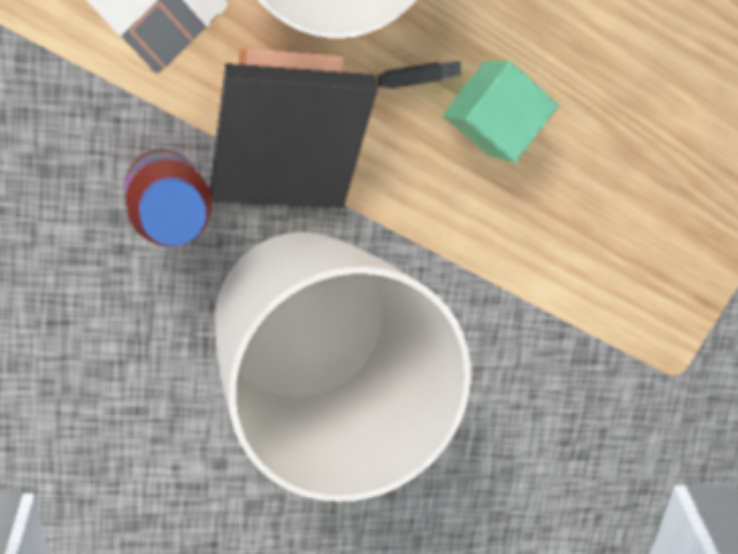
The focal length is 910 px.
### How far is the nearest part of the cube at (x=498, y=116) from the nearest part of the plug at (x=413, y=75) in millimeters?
8

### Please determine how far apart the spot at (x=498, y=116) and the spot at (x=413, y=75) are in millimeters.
53

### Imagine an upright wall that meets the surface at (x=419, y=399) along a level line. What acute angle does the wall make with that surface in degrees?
2

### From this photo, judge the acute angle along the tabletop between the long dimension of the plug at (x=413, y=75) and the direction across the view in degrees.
7

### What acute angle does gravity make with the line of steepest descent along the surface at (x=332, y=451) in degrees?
3

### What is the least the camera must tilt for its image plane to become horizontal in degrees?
20

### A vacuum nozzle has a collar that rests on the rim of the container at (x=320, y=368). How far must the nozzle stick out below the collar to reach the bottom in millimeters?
120

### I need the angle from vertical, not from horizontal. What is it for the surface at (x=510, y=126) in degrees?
90

